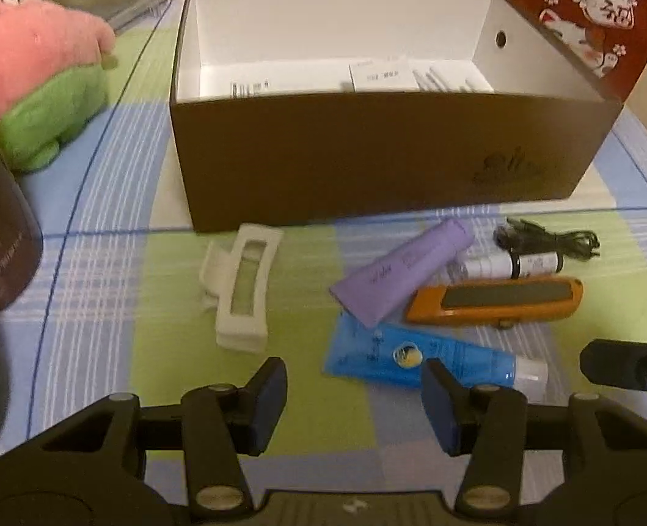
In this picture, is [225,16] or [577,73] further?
[225,16]

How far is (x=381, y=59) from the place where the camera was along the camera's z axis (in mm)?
502

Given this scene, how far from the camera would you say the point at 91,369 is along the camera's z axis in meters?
0.27

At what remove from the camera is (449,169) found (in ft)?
1.07

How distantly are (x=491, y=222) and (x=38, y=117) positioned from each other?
398 millimetres

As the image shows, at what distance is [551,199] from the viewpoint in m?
0.39

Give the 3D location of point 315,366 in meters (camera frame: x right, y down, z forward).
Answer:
(-0.005, 0.065, 0.284)

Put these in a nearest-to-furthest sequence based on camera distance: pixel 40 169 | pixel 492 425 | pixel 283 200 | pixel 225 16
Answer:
pixel 492 425
pixel 283 200
pixel 40 169
pixel 225 16

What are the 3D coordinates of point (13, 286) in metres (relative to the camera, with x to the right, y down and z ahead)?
(-0.230, 0.018, 0.281)

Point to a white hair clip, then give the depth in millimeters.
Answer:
(245,290), 284 millimeters

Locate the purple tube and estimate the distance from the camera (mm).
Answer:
(407, 269), 311 mm

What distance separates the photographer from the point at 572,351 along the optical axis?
0.30 meters

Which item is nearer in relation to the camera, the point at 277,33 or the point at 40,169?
the point at 40,169

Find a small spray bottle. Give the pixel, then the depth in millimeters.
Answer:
(514, 266), 318 millimeters

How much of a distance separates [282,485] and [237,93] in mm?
372

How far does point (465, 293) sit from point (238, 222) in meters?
0.17

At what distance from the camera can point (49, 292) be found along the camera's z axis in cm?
29.7

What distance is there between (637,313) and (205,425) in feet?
1.23

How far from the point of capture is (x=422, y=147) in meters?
0.30

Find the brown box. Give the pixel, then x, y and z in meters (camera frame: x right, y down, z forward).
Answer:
(391, 162), at (0.047, -0.070, 0.311)

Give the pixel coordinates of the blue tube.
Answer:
(416, 361)

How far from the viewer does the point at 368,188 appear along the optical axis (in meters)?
0.33

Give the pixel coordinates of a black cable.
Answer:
(550, 238)
